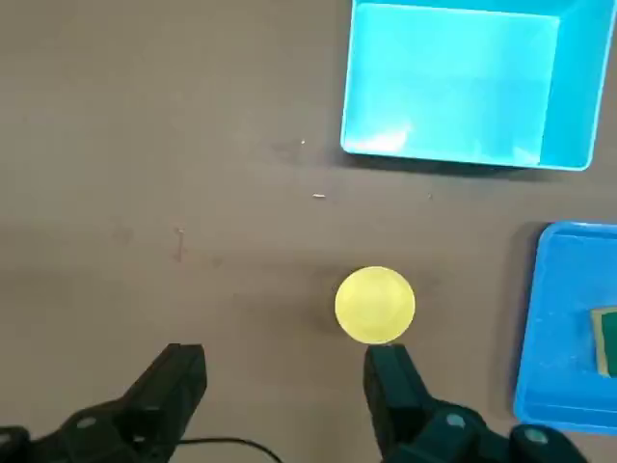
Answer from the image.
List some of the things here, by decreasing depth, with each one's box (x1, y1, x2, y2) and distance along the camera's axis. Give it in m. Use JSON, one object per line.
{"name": "blue plastic tray", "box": [514, 222, 617, 434], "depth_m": 0.607}
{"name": "yellow round lid", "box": [335, 266, 416, 344], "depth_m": 0.580}
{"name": "light blue plastic bin", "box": [341, 0, 615, 171], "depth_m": 0.554}

